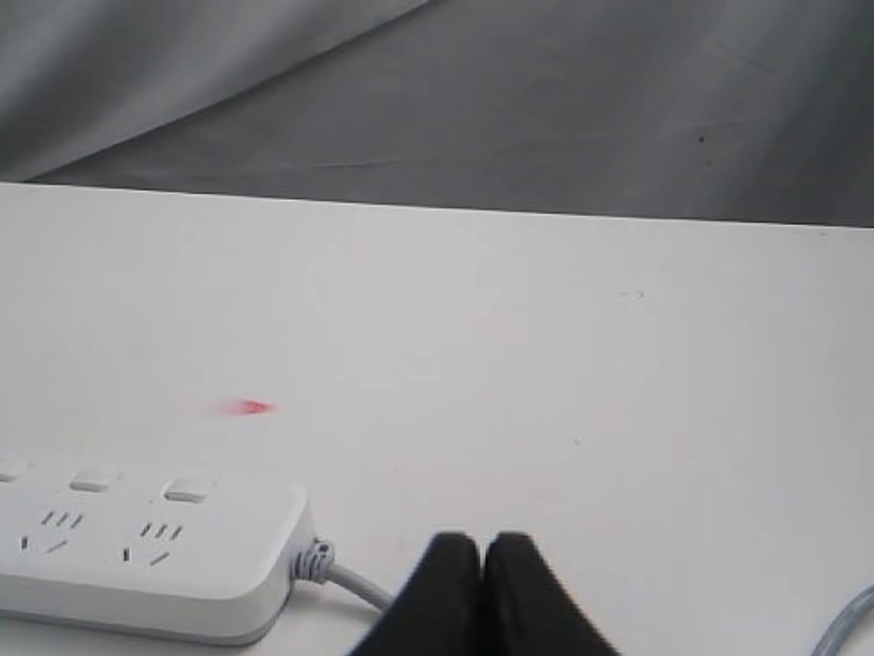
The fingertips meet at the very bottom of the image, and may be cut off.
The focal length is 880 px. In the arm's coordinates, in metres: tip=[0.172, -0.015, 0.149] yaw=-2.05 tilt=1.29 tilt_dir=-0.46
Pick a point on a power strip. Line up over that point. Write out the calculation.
Power strip: at (141, 549)
Where the gripper would land: below the picture
Error right in the picture ≈ -0.130 m
Error up in the picture ≈ 0.162 m
Picture right, in the arm's axes = (cos(yaw), sin(yaw)) = (cos(-2.05), sin(-2.05)) = (-0.461, -0.887)
Picture up, in the arm's axes = (-sin(yaw), cos(yaw)) = (0.887, -0.461)
Move = error right × picture right + error up × picture up = -0.130 × (-0.461, -0.887) + 0.162 × (0.887, -0.461) = (0.204, 0.041) m
Goal = tip + move = (0.172, -0.015) + (0.204, 0.041) = (0.376, 0.026) m
Distance to move = √(0.204² + 0.041²) = 0.208 m
Lined up to begin with (within 0.02 m)? 0.208 ≥ 0.02, so no
